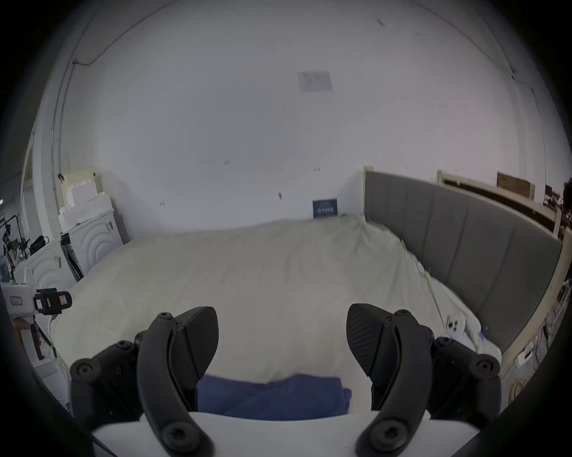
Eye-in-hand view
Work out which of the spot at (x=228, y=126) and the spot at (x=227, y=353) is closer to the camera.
spot at (x=227, y=353)
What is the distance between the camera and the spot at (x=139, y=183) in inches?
43.7
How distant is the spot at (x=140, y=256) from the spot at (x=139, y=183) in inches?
28.2
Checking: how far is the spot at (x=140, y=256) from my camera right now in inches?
33.4
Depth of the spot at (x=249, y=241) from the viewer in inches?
36.9
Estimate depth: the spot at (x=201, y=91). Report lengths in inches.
34.7
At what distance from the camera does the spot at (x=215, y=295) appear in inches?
21.3
